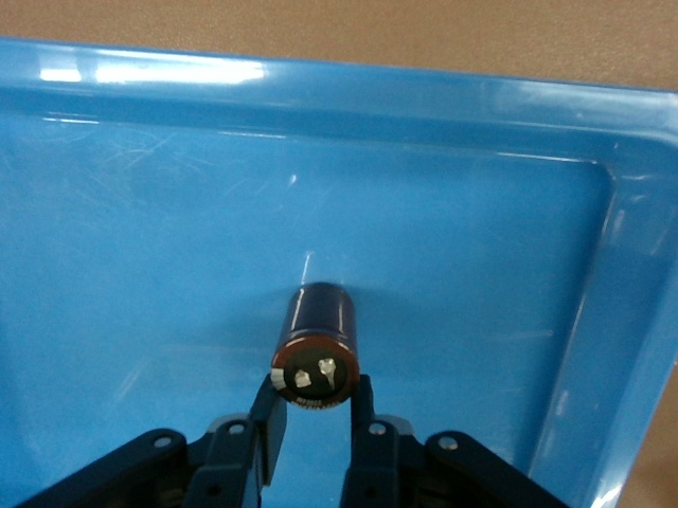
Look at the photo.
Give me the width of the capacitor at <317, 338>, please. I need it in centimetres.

roughly 2.7 centimetres

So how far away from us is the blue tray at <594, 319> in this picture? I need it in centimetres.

roughly 17.6 centimetres

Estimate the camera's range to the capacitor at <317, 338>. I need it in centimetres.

roughly 13.4 centimetres

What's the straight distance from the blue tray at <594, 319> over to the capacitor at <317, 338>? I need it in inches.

roughly 4.9 inches

